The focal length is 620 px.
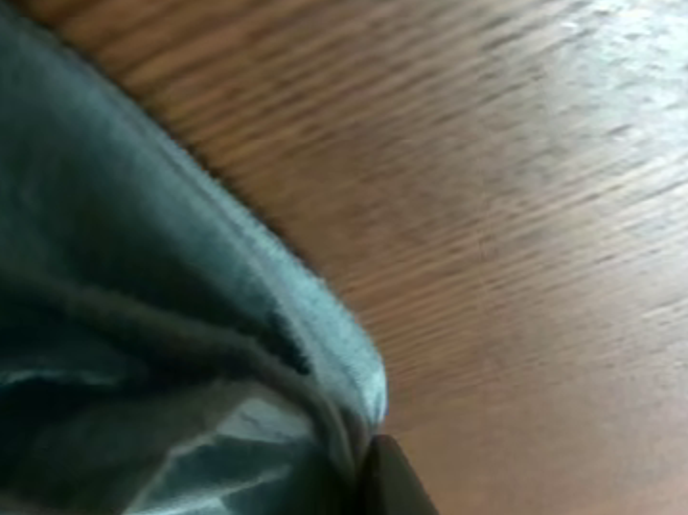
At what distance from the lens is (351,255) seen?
0.081m

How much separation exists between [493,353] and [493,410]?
2.4 centimetres

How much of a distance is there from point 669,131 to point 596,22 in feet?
0.067

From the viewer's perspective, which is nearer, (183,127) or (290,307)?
(183,127)

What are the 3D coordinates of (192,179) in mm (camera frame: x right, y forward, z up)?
(-16, 66, 8)

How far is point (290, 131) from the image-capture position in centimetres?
6.4

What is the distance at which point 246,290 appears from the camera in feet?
0.254

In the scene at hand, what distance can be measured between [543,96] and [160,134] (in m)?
0.040

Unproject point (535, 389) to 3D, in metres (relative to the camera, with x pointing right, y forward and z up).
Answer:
(0.037, 0.121, -0.026)

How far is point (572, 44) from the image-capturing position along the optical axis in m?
0.060

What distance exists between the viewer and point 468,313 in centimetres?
9.6

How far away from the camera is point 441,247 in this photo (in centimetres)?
8.3

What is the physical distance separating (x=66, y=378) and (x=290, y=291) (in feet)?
0.104

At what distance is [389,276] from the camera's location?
86mm

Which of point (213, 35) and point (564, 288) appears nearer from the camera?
point (213, 35)

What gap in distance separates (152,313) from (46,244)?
0.049 feet

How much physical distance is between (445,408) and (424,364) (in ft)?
0.065

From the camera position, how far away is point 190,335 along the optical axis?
80mm

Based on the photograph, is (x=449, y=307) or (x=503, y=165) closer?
(x=503, y=165)

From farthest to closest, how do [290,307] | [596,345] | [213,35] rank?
[596,345]
[290,307]
[213,35]

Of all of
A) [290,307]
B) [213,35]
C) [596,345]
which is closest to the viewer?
[213,35]

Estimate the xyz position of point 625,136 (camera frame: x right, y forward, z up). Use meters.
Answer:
(0.033, 0.071, 0.014)

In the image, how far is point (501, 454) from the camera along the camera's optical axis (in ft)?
0.482
